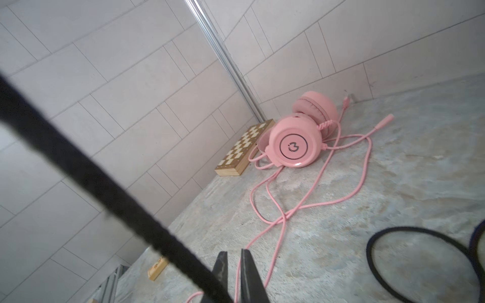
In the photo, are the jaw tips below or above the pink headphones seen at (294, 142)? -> The jaw tips appear below the pink headphones seen at (294, 142) in the photo.
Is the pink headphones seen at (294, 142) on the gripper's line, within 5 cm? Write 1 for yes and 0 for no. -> 0
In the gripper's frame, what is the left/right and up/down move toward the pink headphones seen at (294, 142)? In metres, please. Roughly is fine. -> It's 0.12 m to the right and 0.03 m down in the gripper's frame.
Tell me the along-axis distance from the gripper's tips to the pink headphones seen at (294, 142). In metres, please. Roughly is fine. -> Estimated 0.25 m.
